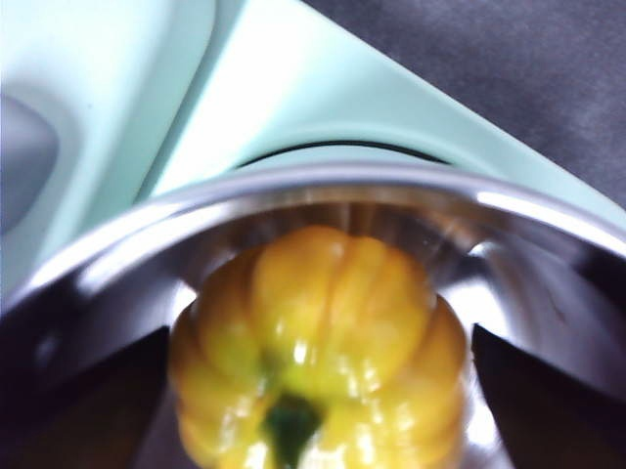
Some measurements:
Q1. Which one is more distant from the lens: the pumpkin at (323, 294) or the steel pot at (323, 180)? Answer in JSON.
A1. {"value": "steel pot"}

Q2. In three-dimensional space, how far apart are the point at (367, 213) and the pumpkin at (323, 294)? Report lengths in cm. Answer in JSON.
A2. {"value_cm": 5.3}

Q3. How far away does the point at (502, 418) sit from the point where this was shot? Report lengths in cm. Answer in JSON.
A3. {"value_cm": 10.2}

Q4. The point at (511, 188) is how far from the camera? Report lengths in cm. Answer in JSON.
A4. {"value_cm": 13.9}

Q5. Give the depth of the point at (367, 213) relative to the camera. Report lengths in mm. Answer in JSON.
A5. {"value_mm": 144}

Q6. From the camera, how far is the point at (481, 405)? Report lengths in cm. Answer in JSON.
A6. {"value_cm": 13.2}

